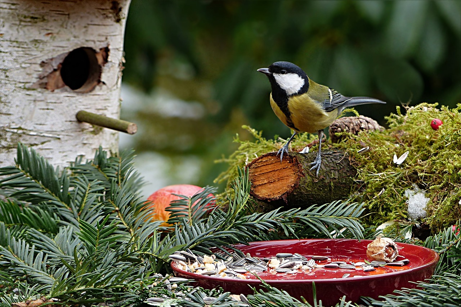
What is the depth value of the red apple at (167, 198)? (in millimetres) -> I'd say 755 mm.
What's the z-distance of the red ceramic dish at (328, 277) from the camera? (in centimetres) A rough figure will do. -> Looks like 55 cm.
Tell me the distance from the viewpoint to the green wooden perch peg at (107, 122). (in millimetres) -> The camera is 779 mm from the green wooden perch peg at (107, 122).
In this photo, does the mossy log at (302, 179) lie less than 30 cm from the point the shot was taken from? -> No
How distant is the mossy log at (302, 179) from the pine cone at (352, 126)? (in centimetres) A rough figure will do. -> 11 cm
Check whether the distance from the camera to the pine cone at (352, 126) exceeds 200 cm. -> No
